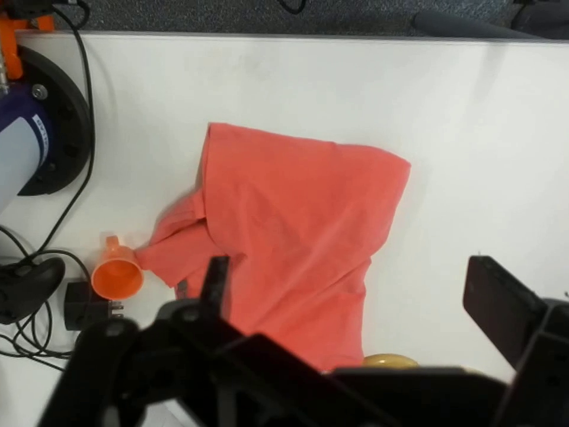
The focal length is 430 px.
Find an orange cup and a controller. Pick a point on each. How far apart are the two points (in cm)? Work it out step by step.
Orange cup: at (118, 280), depth: about 52.3 cm
Controller: at (2, 290), depth: about 49.6 cm
Gap across the image: about 12.3 cm
Depth gap = 52.3 - 49.6 = 2.7 cm
Distance = sqrt(gap across the image^2 + depth gap^2) = sqrt(12.3^2 + 2.7^2) = 12.6 cm
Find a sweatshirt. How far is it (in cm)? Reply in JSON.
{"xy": [295, 213], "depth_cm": 49.8}
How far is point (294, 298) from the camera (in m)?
0.570
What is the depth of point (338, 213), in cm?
49.5
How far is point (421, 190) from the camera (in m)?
0.541
